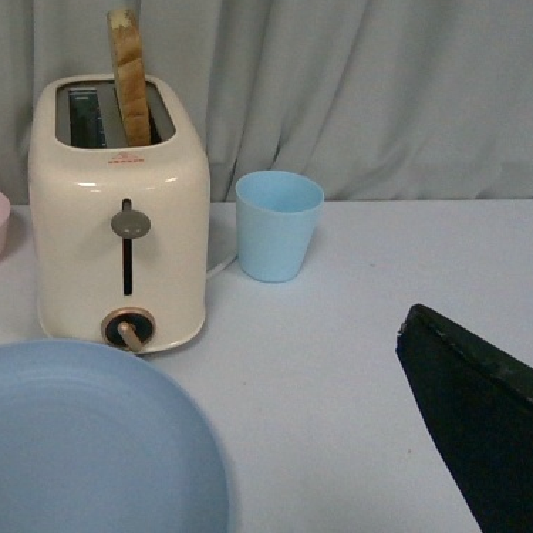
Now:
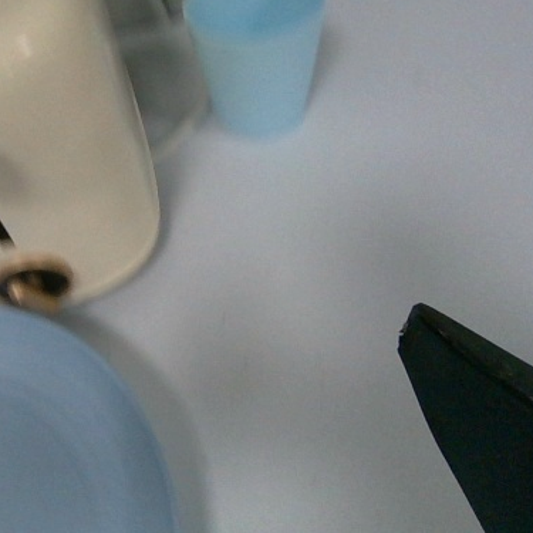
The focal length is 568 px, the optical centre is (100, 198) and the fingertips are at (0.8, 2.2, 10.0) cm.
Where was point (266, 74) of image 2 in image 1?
[282, 238]
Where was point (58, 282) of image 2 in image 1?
[145, 332]
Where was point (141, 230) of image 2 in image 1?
[198, 315]
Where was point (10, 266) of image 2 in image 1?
[123, 310]
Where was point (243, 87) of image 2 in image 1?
[266, 244]
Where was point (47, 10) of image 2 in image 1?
[193, 163]
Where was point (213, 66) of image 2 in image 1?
[249, 227]
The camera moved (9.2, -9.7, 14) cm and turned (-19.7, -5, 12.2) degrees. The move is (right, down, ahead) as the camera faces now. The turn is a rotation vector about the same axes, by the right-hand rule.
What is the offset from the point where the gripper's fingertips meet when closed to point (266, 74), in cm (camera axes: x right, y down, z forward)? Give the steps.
Match in image 1: (282, 238)
Lens distortion: small
Corrected for the turn = (282, 238) rotated by (19.7, 5, -12.2) degrees = (332, -11)
Disparity in y = -11 - 74 = -85 px
Pixels from centre = -11 - 198 = -209 px
Depth = (focal length * move down - pixels from centre * move ahead) / disparity = (568 * (-9.7) - (-209) * 14) / (-85) = (-5509.6 - (-2926)) / (-85) = -2583.6 / (-85) = 30.4 cm
Right of the camera = (x - centre x) * depth / focal length = (266 - 100) * 30.4 / 568 = 8.9 cm
Down from the camera = (y - centre y) * depth / focal length = (74 - 198) * 30.4 / 568 = -6.6 cm
Offset = (right, down, depth) - fingertips = (8.9, -6.6, 30.4) - (0.8, 2.2, 10.0) = (8.1, -8.8, 20.4) cm
If I closed now, would that point be between the fingertips? no
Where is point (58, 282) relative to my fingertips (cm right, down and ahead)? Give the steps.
Match in image 1: (145, 332)
Lens distortion: small
Corrected for the turn = (145, 332) rotated by (19.7, 5, -12.2) degrees = (201, 118)
Disparity in y = 118 - 282 = -164 px
Pixels from centre = 118 - 198 = -80 px
Depth = (focal length * move down - pixels from centre * move ahead) / disparity = (568 * (-9.7) - (-80) * 14) / (-164) = (-5509.6 - (-1120)) / (-164) = -4389.6 / (-164) = 26.8 cm
Right of the camera = (x - centre x) * depth / focal length = (58 - 100) * 26.8 / 568 = -2.0 cm
Down from the camera = (y - centre y) * depth / focal length = (282 - 198) * 26.8 / 568 = 4.0 cm
Offset = (right, down, depth) - fingertips = (-2.0, 4.0, 26.8) - (0.8, 2.2, 10.0) = (-2.8, 1.8, 16.8) cm
If I closed now, would that point be between the fingertips? no
